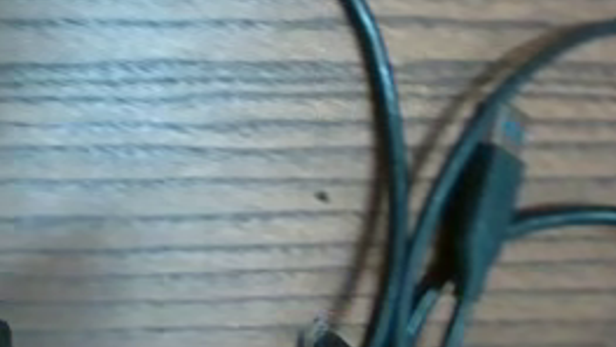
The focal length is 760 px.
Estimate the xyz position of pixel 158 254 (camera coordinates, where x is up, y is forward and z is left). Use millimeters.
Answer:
(-18, 170, 34)

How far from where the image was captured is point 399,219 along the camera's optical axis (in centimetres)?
19.2

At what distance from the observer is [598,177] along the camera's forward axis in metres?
0.222

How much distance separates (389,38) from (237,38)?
0.130 feet

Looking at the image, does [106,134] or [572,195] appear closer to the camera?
[106,134]

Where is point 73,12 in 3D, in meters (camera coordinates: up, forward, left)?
(0.034, 0.156, 0.050)

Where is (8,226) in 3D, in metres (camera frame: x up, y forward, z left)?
(-0.012, 0.155, 0.063)

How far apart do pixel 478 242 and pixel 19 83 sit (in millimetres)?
112

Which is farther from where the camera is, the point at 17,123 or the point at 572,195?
the point at 572,195

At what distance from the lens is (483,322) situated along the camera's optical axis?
209 mm

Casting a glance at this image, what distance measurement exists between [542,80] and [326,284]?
3.12 inches

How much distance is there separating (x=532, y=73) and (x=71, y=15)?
11.9 centimetres

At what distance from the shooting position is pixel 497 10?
8.02 inches

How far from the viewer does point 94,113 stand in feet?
0.527

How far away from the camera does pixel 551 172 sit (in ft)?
0.704

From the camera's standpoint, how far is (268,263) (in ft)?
0.595

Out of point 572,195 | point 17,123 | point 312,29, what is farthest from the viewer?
point 572,195

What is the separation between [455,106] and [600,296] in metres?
0.068

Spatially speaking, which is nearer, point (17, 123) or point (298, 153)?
point (17, 123)

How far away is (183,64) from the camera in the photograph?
168 millimetres

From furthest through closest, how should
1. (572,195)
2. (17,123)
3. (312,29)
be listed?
(572,195), (312,29), (17,123)

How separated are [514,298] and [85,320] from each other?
11.1 centimetres

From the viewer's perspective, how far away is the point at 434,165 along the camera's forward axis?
199mm
